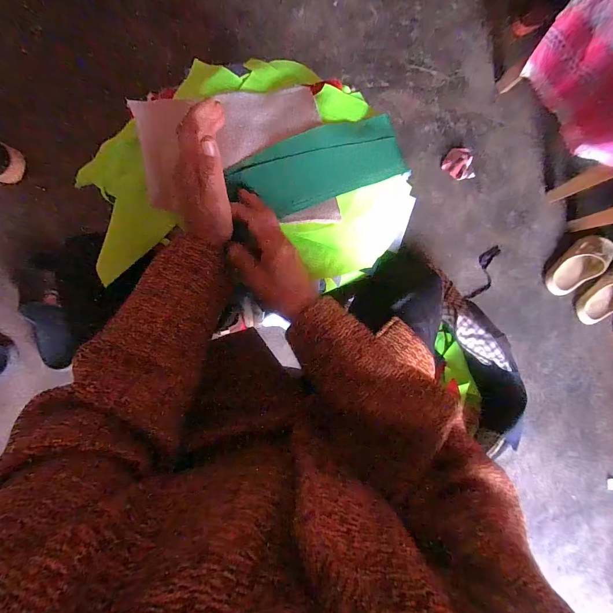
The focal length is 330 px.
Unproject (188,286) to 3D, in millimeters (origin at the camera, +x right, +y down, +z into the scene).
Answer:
(-116, -20, 324)

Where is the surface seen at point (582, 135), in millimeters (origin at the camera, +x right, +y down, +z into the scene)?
(615, -383, 732)

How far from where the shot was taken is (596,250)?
0.87m

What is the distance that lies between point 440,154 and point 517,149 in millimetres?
234

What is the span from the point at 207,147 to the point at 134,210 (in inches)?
5.55

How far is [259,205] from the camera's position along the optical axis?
1.163ft

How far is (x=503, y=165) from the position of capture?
92.6cm

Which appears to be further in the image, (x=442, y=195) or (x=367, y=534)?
(x=442, y=195)

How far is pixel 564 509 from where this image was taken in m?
0.86

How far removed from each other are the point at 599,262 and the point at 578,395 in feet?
1.18

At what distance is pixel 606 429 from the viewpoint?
884 millimetres

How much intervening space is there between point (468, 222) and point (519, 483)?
70.2 cm

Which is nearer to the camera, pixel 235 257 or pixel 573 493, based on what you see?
pixel 235 257

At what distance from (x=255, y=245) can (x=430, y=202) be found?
0.71 meters

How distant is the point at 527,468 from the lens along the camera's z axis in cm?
85.4

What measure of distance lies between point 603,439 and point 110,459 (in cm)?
117.2

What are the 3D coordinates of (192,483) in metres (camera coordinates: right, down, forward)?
(-0.090, 0.140, 0.259)

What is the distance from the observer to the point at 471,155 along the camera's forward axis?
2.866 feet

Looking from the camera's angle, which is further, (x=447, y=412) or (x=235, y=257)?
(x=235, y=257)

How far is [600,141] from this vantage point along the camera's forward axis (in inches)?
27.60

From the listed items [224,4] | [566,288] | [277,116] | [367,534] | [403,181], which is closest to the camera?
[367,534]

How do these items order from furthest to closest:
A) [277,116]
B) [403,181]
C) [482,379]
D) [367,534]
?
[482,379] → [403,181] → [277,116] → [367,534]

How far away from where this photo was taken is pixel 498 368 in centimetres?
70.1
